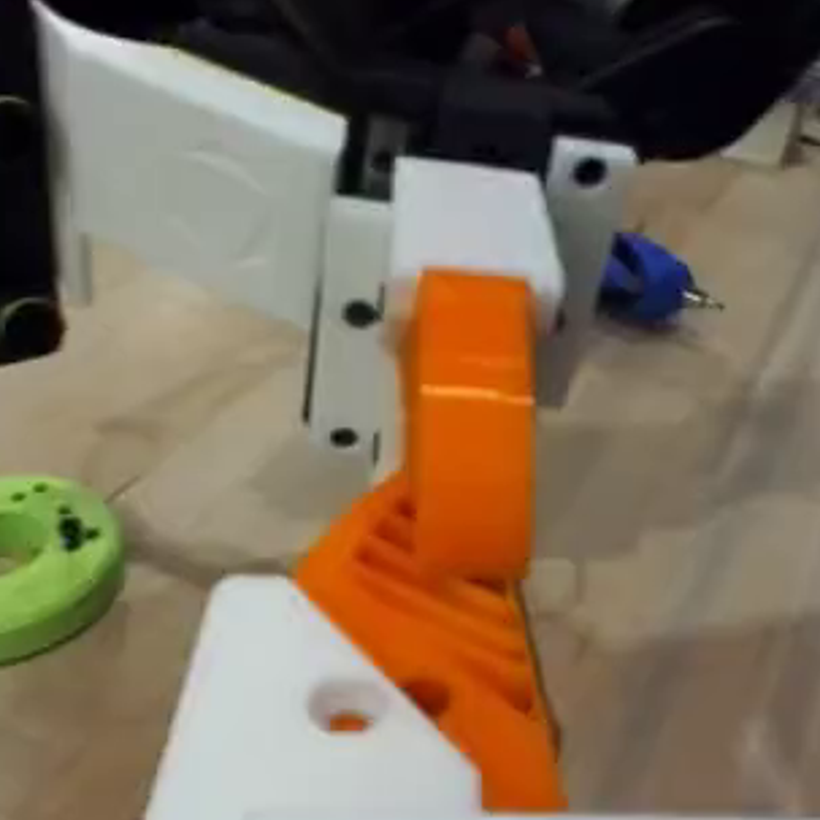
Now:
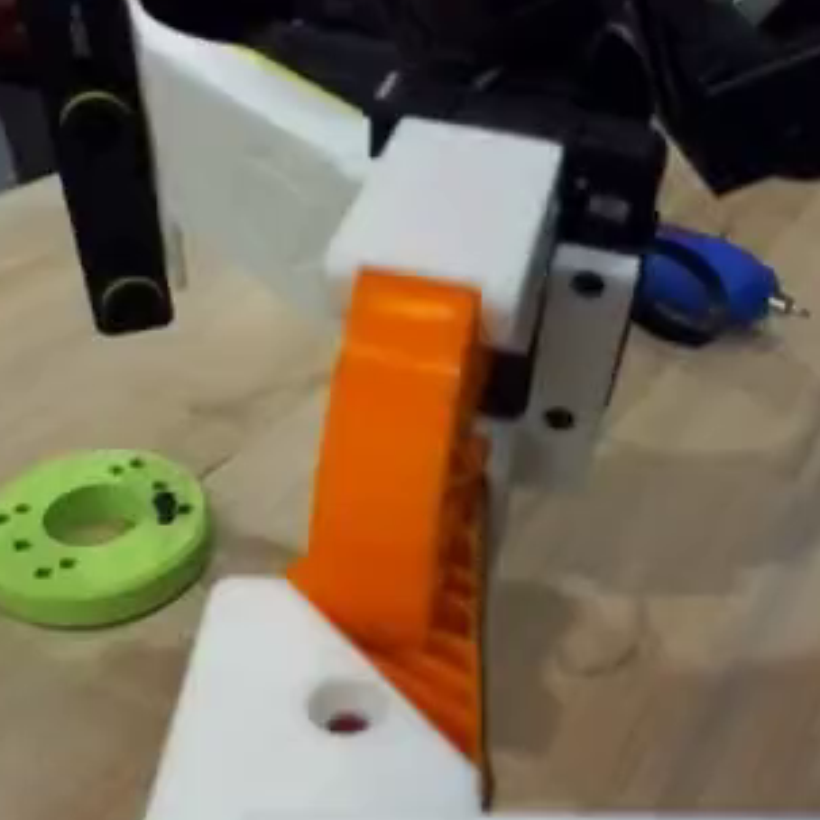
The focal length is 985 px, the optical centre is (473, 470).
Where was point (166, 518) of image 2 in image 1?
[73, 544]
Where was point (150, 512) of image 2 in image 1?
[55, 539]
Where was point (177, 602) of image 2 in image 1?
[87, 632]
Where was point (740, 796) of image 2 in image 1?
[670, 796]
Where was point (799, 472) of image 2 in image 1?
[718, 465]
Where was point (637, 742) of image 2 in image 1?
[566, 748]
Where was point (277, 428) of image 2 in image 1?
[189, 444]
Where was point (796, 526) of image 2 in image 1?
[717, 519]
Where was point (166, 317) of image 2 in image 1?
[56, 339]
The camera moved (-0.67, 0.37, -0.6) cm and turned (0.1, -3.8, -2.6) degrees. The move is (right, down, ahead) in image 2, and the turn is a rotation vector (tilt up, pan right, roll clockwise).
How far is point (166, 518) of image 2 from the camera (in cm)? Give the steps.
Same point in image 1: (73, 544)
Lens distortion: small
With the camera's turn undone = (73, 544) rotated by (-0.1, 3.8, 2.6) degrees = (144, 528)
Parallax in x = 144 − 166 = -22 px
Pixels from centre = 144 − 473 = -329 px
Depth = (focal length × move right − pixels from centre × move ahead) / parallax = (985 × (-0.67) − (-329) × (-0.6)) / (-22) = (-659.95 − 197.4) / (-22) = -857.35 / (-22) = 39.0 cm
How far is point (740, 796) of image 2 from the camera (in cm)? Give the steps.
Same point in image 1: (670, 796)
Lens distortion: small
With the camera's turn undone = (670, 796) rotated by (-0.1, 3.8, 2.6) degrees = (724, 813)
Parallax in y = 813 − 796 = 17 px
Pixels from centre = 813 − 470 = 343 px
Depth = (focal length × move down − pixels from centre × move ahead) / parallax = (985 × 0.37 − 343 × (-0.6)) / 17 = (364.45 − (-205.8)) / 17 = 570.25 / 17 = 33.5 cm
